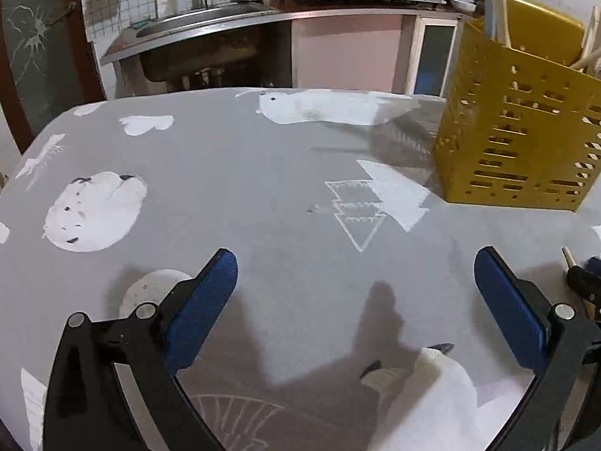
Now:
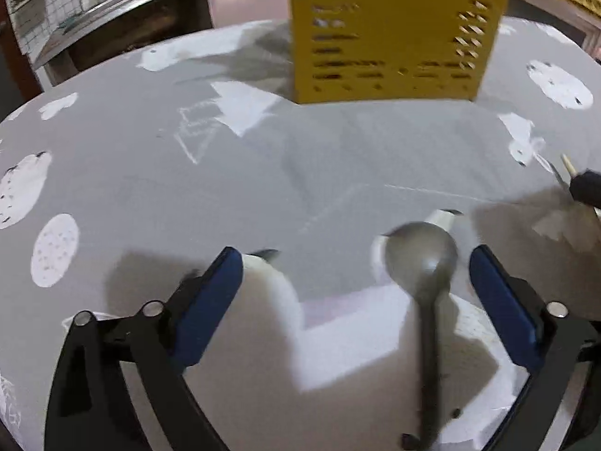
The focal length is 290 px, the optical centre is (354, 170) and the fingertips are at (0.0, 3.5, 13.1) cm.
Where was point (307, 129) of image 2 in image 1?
[462, 231]
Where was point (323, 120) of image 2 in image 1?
[473, 224]
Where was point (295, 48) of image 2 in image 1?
[457, 152]
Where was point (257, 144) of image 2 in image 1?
[424, 242]
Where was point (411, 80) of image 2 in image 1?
[539, 193]
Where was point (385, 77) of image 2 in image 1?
[523, 190]
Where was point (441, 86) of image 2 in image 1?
[557, 199]
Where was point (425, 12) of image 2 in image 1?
[568, 141]
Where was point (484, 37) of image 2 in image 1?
[597, 162]
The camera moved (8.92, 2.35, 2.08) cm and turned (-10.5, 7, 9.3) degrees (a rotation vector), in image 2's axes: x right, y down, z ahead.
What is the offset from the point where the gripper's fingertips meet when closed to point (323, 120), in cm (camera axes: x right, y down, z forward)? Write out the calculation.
In image 1: (473, 224)
Lens distortion: too large to triangulate
Depth ≈ 19.8 cm
Right of the camera = (x − centre x) × depth ÷ focal length = (323 − 354) × 19.8 ÷ 290 = -2.1 cm
Down from the camera = (y − centre y) × depth ÷ focal length = (120 − 170) × 19.8 ÷ 290 = -3.4 cm
From the fingertips = (right, down, depth) − fingertips = (-2.1, -3.4, 19.8) − (0.0, 3.5, 13.1) = (-2.1, -6.9, 6.7) cm
Would the fingertips close on that exact spot? no
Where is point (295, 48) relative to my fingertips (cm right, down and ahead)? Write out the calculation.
In image 1: (457, 152)
Lens distortion: too large to triangulate
Depth ≈ 17.7 cm
Right of the camera ≈ -3.9 cm
Down from the camera ≈ -8.1 cm
From the fingertips = (right, down, depth) − fingertips = (-3.9, -8.1, 17.7) − (0.0, 3.5, 13.1) = (-3.9, -11.6, 4.6) cm
Would the fingertips close on that exact spot? no
